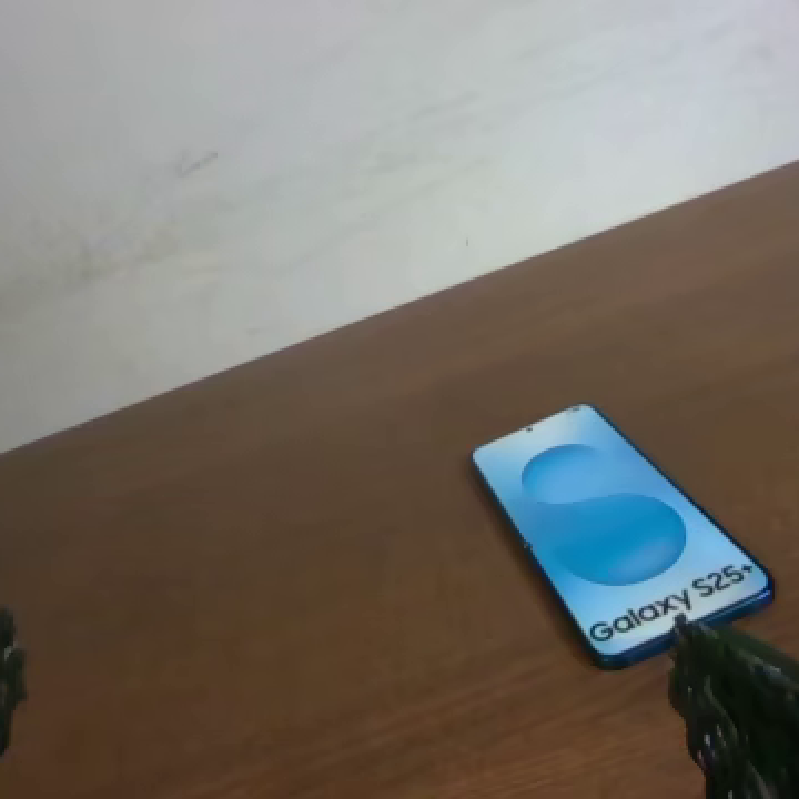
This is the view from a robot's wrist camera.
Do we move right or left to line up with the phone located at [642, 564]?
right
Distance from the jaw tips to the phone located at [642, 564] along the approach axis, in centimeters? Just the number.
16.9
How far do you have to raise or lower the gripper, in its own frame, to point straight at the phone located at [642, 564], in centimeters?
12.1 down
